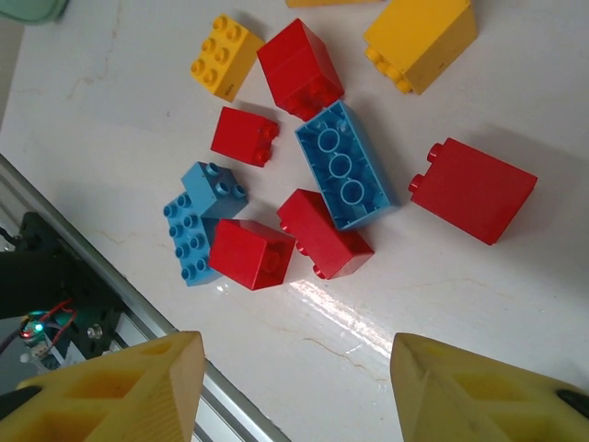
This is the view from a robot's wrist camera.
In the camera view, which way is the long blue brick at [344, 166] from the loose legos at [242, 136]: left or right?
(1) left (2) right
2
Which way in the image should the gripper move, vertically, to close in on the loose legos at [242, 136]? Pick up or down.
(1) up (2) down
1
